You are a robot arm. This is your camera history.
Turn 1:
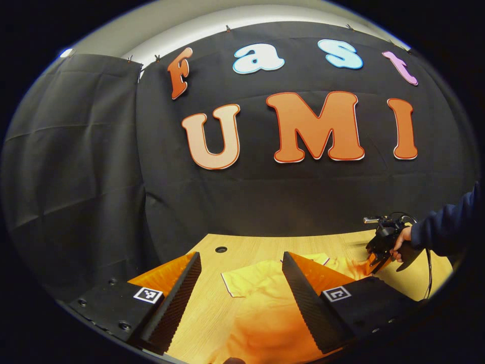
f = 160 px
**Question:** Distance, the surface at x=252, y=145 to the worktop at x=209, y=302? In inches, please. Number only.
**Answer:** 27.1

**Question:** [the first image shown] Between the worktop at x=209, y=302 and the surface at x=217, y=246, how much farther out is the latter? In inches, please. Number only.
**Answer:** 14.8

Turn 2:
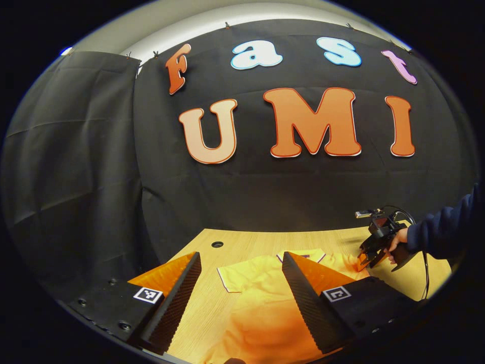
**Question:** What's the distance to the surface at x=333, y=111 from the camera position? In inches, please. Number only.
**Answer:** 20.2

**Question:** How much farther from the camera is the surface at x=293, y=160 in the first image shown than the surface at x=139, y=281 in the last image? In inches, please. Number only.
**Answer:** 21.9

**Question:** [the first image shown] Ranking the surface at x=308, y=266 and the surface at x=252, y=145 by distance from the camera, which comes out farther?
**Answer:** surface at x=252, y=145

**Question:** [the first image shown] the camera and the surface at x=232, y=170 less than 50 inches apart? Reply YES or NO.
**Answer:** YES

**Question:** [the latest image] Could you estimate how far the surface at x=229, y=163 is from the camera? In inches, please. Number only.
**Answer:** 28.8

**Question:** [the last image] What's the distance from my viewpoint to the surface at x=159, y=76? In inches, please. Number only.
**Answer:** 26.7

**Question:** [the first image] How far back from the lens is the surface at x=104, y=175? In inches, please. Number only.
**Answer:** 23.5

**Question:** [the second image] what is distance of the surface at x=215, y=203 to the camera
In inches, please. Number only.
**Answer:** 32.0

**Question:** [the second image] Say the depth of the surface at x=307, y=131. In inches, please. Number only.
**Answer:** 22.8

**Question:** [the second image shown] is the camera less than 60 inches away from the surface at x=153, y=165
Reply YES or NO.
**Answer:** YES

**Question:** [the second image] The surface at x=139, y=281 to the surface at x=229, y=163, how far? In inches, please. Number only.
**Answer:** 26.7

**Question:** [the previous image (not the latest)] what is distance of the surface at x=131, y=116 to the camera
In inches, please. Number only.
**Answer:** 29.1

